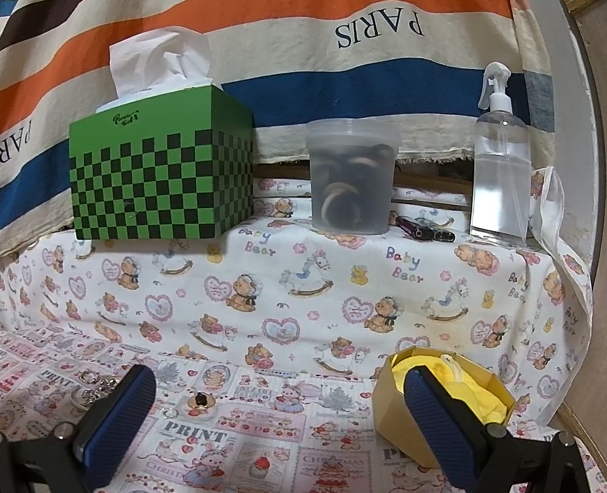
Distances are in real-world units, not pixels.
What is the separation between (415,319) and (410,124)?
0.660 ft

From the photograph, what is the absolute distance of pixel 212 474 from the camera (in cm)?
14.5

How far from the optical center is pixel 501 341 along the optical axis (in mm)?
248

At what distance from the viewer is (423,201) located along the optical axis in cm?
35.3

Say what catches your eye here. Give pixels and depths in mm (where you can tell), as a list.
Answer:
- wall (578, 198)
- spray bottle (500, 160): 254 mm
- dark stone (201, 399): 222 mm
- dish (93, 392)
- clear lidded tub (350, 177)

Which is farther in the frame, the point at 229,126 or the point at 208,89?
the point at 229,126

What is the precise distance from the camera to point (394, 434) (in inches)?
6.75

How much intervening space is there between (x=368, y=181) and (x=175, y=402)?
262mm

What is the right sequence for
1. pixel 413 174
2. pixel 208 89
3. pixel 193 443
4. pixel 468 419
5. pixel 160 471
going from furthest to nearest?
pixel 413 174 → pixel 208 89 → pixel 193 443 → pixel 160 471 → pixel 468 419

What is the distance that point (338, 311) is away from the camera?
26.1cm

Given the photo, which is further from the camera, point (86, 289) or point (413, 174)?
point (413, 174)

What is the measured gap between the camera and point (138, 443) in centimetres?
16.0

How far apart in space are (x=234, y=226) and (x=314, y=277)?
95mm

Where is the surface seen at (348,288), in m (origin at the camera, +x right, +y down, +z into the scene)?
(0.040, 0.037, 0.256)

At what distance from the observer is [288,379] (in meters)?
0.26

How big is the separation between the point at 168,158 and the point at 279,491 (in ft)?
0.86

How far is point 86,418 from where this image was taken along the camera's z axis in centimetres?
5.5

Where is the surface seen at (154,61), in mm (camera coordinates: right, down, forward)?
(-162, -219, 256)
